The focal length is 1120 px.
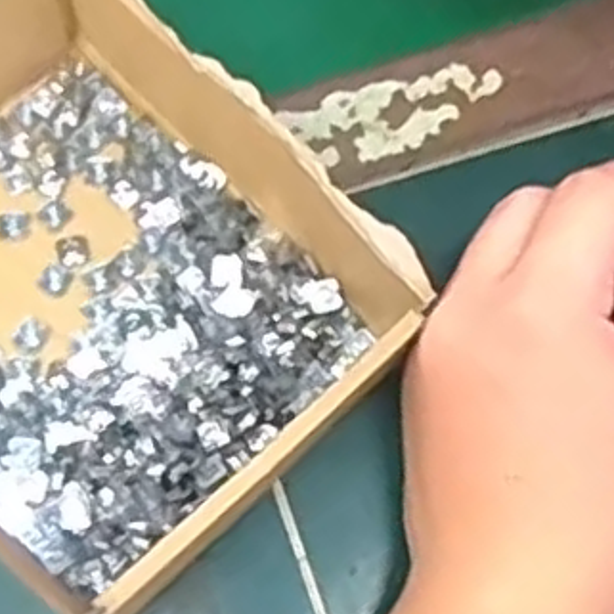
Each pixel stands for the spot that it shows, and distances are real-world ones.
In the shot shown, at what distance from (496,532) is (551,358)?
48 mm

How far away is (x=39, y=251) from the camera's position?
0.377m

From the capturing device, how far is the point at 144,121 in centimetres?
39.0

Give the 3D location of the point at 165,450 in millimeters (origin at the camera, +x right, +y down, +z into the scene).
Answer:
(-44, 45, 344)

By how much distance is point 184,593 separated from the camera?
0.346 m

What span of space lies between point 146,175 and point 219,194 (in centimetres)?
2.6

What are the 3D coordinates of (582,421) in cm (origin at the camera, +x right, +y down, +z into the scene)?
(7.2, 3.1, 29.7)

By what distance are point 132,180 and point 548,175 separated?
0.145m

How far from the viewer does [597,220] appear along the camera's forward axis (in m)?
0.319

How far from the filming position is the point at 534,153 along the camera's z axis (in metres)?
0.404

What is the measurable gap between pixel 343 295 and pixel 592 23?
0.142 metres

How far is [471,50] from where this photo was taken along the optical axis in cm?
41.5

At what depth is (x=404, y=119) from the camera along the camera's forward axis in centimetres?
40.5

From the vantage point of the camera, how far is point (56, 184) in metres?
0.384

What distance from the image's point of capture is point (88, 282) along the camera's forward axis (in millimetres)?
374

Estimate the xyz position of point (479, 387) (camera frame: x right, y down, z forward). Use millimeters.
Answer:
(46, 22, 305)
